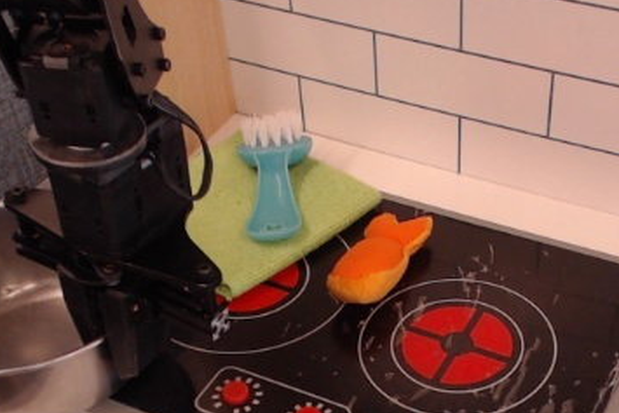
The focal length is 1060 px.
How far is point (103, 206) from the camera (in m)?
0.380
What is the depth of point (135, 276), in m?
0.406
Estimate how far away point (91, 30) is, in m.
0.359
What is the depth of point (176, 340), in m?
0.446
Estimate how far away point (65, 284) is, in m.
0.419
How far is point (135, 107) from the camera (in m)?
0.369
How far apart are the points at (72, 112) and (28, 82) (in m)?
0.016
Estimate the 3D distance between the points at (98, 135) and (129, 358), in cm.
10.1
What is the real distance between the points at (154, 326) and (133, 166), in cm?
6.7
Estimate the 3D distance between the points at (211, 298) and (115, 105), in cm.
7.7
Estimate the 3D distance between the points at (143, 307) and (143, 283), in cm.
0.9
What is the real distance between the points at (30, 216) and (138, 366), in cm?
7.2
